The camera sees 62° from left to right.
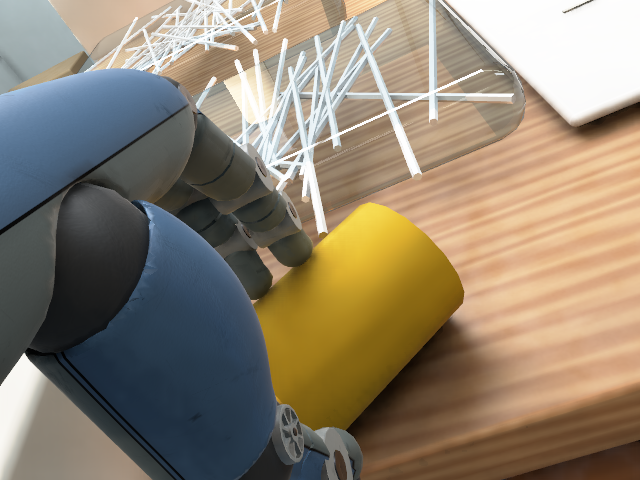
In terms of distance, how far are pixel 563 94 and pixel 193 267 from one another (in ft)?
1.339

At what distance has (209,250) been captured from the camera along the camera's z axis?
5.12 inches

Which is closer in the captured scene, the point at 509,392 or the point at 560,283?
the point at 509,392

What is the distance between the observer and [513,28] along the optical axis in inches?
21.60

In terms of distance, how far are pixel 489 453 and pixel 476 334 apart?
0.070 m

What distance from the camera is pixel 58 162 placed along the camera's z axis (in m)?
0.109

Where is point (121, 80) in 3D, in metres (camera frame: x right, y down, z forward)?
(-0.058, -0.047, 0.154)

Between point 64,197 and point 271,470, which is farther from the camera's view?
point 271,470

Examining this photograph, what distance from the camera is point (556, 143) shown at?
1.398ft

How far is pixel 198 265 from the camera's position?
12.3 centimetres

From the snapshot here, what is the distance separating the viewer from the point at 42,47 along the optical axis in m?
2.807

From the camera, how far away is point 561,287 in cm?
33.0

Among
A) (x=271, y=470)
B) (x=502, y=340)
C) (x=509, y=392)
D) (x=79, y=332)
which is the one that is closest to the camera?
(x=79, y=332)

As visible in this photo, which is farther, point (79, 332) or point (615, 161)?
point (615, 161)

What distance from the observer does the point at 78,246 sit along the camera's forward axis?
0.343ft

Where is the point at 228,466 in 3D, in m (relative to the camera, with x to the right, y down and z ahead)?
(-0.023, 0.058, 0.135)

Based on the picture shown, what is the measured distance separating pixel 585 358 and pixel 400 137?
0.207 metres

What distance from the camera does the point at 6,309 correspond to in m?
0.087

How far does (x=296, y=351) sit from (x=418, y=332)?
0.238 ft

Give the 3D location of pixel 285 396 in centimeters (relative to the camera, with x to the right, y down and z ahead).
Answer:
(-1.7, 7.9, 26.6)

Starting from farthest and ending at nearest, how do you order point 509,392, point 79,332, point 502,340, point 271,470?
1. point 502,340
2. point 509,392
3. point 271,470
4. point 79,332

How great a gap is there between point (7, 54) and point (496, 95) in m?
3.134

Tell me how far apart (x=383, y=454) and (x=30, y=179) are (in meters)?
0.258
